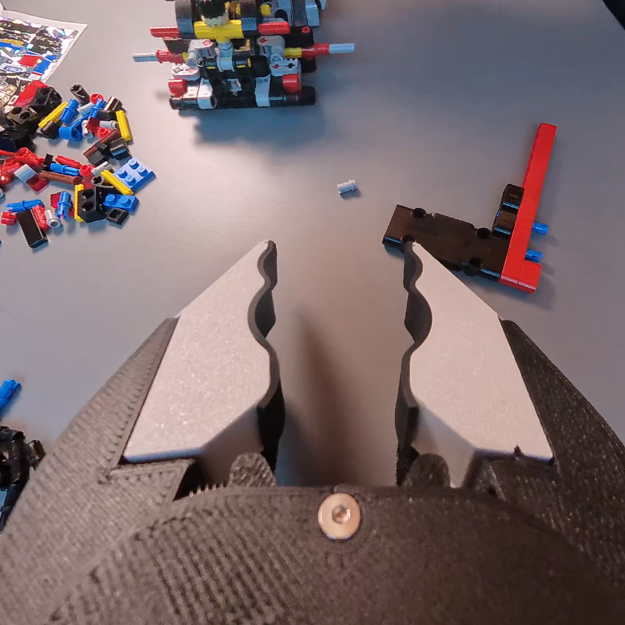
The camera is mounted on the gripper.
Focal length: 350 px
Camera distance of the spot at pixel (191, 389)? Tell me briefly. About 0.078 metres from the camera.
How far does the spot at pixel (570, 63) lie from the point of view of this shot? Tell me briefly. 0.191 metres, roughly.
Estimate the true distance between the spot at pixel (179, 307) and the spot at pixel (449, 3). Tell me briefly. Best guess: 0.273 metres.
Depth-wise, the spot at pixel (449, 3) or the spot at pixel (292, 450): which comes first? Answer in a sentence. The spot at pixel (292, 450) is the nearer one.
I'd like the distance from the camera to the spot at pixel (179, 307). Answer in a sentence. The camera is 0.174 metres from the spot at pixel (179, 307).
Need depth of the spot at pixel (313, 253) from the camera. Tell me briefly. Around 0.174 metres.
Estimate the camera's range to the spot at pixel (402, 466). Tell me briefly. Roughly 0.140 metres.
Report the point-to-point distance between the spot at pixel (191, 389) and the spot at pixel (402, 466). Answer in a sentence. I'd say 0.097 metres.
